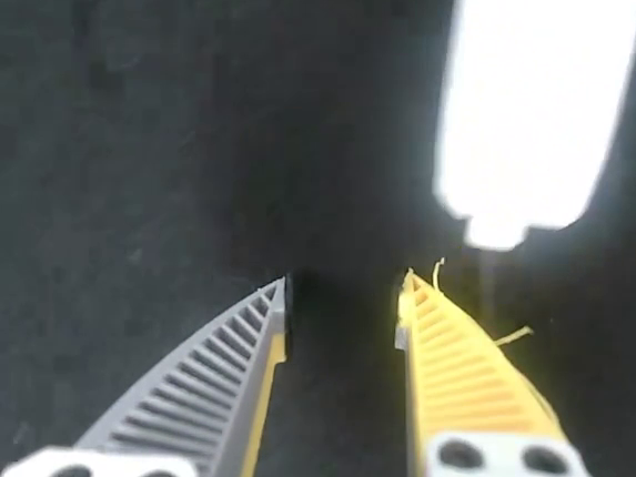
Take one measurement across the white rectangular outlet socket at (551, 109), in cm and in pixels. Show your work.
Real size ≈ 4.3 cm
Edge pixels: (442, 93), (617, 120)
Size in pixels = √((617 - 442)² + (120 - 93)²) = 177 px
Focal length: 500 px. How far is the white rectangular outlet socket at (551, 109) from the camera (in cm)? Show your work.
Depth = focal length × real size / size in pixels = 500 × 4.3 / 177 = 12.1 cm
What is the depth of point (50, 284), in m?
0.124
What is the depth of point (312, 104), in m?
0.119
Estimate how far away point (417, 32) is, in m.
0.117
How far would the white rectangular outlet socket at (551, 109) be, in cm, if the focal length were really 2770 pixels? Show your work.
Depth = focal length × real size / size in pixels = 2770 × 4.3 / 177 = 67.3 cm
